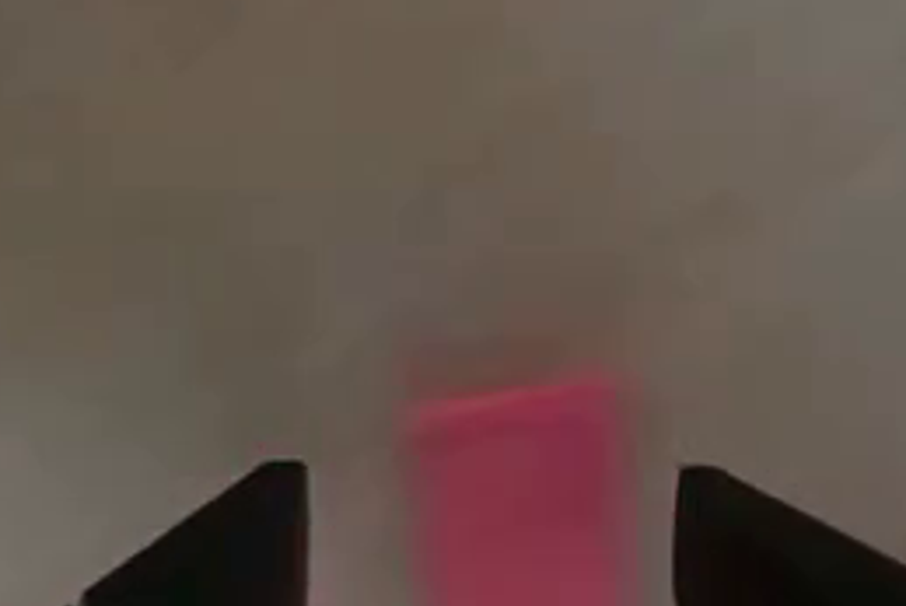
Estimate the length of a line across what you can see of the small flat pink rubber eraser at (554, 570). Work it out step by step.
True size ≈ 2.4 cm
Endpoints: (416, 579), (629, 566)
Size in pixels = sqrt((629 - 416)^2 + (579 - 566)^2) = 213 px
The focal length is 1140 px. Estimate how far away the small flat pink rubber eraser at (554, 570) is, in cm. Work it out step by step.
Depth = focal length * true size / size in pixels = 1140 * 2.4 / 213 = 12.8 cm
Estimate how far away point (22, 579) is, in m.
0.121
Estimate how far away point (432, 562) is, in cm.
12.6
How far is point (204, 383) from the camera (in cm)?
11.5
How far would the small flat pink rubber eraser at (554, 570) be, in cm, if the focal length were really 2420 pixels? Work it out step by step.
Depth = focal length * true size / size in pixels = 2420 * 2.4 / 213 = 27.3 cm
